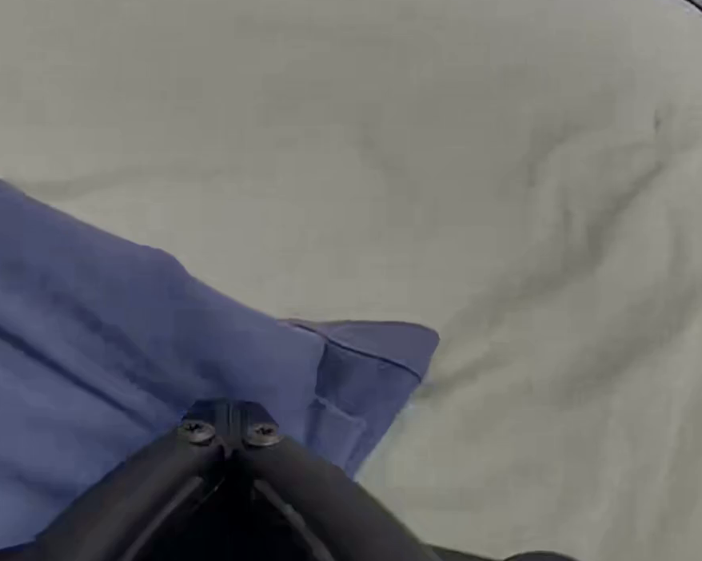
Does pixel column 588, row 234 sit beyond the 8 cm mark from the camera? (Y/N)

Y.

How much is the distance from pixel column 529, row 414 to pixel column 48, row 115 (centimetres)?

24.4 cm.

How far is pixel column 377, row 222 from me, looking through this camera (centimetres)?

17.0 cm.

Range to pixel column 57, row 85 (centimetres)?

19.5 cm.

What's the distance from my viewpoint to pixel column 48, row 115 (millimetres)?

178 mm.

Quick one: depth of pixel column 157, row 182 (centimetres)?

16.3 cm.

